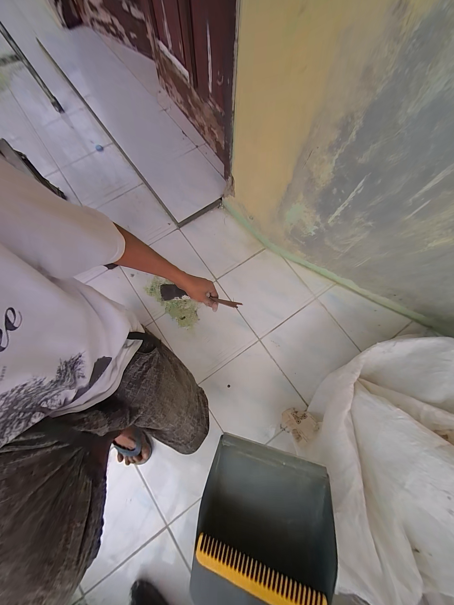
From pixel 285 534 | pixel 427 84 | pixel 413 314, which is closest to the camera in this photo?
pixel 427 84

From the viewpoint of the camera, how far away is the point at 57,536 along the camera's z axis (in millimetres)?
292

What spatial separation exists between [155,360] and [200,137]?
1.05 metres

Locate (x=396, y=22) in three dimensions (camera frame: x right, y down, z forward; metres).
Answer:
(0.214, -0.355, 0.244)

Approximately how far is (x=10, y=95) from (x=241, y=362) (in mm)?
1729

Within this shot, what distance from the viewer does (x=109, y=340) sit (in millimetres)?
409

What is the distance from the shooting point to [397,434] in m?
0.43

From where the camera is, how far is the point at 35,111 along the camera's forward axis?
996 mm

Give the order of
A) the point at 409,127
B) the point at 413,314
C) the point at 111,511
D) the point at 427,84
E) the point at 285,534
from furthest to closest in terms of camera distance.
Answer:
the point at 413,314
the point at 111,511
the point at 285,534
the point at 409,127
the point at 427,84

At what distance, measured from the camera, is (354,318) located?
78.4cm

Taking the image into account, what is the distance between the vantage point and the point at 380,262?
0.61 metres

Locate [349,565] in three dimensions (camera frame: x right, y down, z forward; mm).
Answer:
(275, 592, 435)

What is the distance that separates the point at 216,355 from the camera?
2.460ft

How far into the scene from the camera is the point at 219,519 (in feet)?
1.27

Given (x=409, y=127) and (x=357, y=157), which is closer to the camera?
(x=409, y=127)

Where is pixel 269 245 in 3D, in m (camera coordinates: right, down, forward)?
(0.181, -0.242, 0.821)

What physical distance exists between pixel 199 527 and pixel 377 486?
0.41 metres

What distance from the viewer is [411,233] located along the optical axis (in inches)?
18.88

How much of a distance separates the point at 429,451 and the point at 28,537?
71.2cm

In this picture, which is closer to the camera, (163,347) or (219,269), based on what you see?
(163,347)

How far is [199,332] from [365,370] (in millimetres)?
578

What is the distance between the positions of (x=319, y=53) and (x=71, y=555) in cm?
89.6
